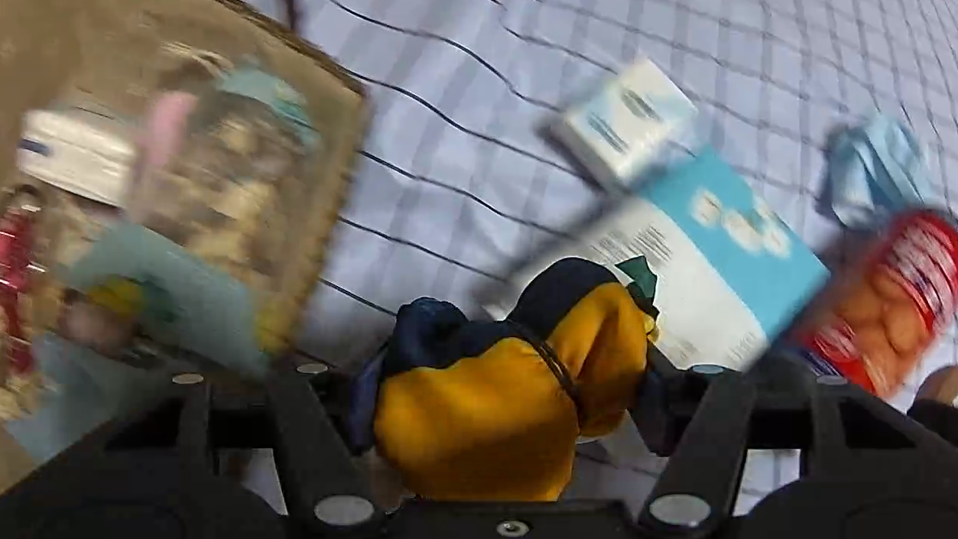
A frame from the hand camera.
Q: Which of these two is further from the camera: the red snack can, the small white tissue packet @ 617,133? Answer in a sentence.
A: I'd go with the small white tissue packet.
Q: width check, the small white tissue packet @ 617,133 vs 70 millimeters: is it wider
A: no
